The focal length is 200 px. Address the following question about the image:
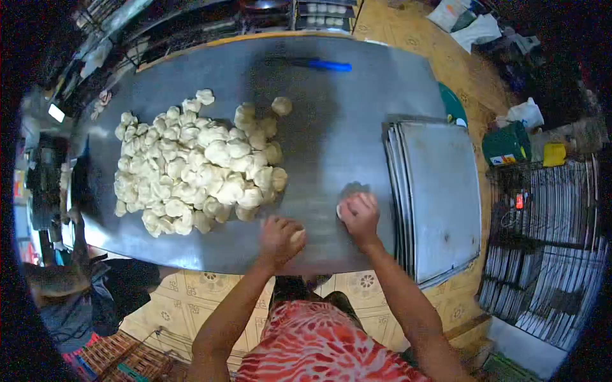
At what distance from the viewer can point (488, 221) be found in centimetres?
134.9

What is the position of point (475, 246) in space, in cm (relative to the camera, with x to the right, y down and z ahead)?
(57.6, 19.5, 49.8)

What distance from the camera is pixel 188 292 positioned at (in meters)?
1.19

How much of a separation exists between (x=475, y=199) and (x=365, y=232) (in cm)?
41.3

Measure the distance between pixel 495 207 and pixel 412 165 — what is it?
1.82 m

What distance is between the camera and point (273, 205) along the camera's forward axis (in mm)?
504

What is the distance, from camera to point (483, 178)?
144.2 cm

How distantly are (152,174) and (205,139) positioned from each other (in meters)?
0.19

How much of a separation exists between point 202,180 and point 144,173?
0.680 ft

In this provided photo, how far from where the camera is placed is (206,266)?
47.0cm

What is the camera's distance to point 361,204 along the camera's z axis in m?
0.46

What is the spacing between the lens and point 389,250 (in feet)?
1.84

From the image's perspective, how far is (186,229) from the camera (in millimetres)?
447

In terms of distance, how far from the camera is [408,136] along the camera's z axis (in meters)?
0.46

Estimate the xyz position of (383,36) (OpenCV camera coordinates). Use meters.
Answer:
(0.706, -1.584, 1.424)

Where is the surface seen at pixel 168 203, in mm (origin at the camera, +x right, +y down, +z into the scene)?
(-387, 32, 415)

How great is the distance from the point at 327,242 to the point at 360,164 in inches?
10.84
